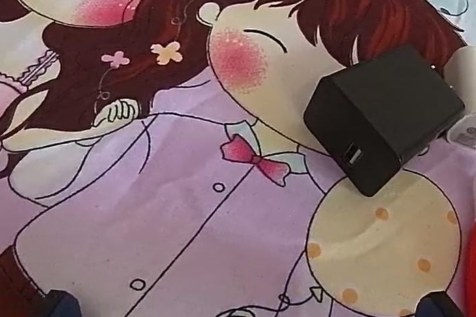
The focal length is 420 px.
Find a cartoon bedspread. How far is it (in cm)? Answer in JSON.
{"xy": [67, 83], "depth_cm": 15.1}
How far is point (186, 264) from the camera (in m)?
0.128
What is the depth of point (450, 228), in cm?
15.1
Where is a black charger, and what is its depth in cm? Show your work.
Location: (374, 114)
Opposite edges: (343, 69), (418, 154)
Apparent span = sqrt((418 - 343)**2 + (154 - 69)**2) = 113 px
Physical span ~ 4.0 cm
Depth = focal length * physical span / apparent span = 420 * 4.0 / 113 = 14.9 cm
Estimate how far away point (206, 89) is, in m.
0.162
